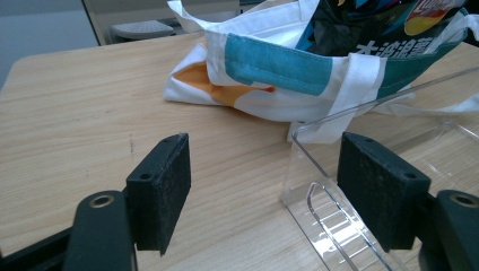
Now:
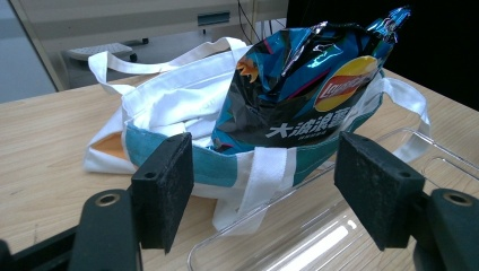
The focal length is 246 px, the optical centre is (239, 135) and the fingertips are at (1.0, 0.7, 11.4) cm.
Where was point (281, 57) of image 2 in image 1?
out of view
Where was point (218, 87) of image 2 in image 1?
[282, 37]
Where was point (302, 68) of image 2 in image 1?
out of view
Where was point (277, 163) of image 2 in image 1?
[371, 66]
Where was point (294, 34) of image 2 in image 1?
out of view
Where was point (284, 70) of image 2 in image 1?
out of view
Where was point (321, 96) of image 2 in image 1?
[415, 10]
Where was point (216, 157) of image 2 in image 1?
[313, 59]
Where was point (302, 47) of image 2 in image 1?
out of view
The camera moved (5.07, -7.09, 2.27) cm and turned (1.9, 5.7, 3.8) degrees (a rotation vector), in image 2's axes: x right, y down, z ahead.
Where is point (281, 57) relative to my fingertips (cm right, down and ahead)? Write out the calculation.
Same point in image 1: out of view, so can't triangulate
Depth by eye ≈ 16.8 cm
Right of the camera = (x − centre x) × depth / focal length = (281 − 239) × 16.8 / 246 = 2.9 cm
Down from the camera = (y − centre y) × depth / focal length = (57 − 135) × 16.8 / 246 = -5.3 cm
Offset = (right, down, depth) − fingertips = (2.9, -5.3, 16.8) − (1.0, 0.7, 11.4) = (1.9, -6.0, 5.4) cm
Between the fingers? no
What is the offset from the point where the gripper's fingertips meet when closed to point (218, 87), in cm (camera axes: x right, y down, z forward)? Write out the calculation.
Same point in image 1: (282, 37)
Lens distortion: small
Corrected for the turn = (282, 37) rotated by (-1.9, -5.7, -3.8) degrees = (251, 46)
Parallax in y = 46 − 87 = -41 px
Pixels from centre = 46 − 135 = -89 px
Depth = (focal length × move down − pixels from centre × move ahead) / parallax = (246 × (-7.09) − (-89) × 2.27) / (-41) = (-1744.14 − (-202.03)) / (-41) = -1542.11 / (-41) = 37.6 cm
Right of the camera = (x − centre x) × depth / focal length = (218 − 239) × 37.6 / 246 = -3.2 cm
Down from the camera = (y − centre y) × depth / focal length = (87 − 135) × 37.6 / 246 = -7.3 cm
Offset = (right, down, depth) − fingertips = (-3.2, -7.3, 37.6) − (1.0, 0.7, 11.4) = (-4.2, -8.0, 26.2) cm
Between the fingers? no
